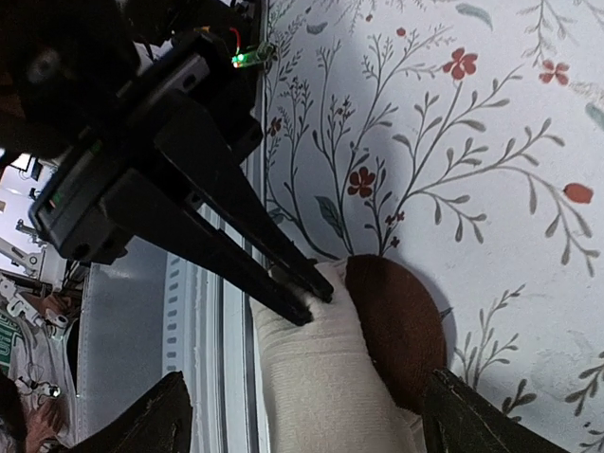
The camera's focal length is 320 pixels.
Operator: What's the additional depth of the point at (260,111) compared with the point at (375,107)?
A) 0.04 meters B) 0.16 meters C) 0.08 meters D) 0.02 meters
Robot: C)
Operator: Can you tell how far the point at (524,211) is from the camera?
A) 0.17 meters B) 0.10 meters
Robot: B)
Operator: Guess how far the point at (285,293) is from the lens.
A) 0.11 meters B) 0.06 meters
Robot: A)
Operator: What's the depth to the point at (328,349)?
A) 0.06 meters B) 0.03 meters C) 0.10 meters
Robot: C)
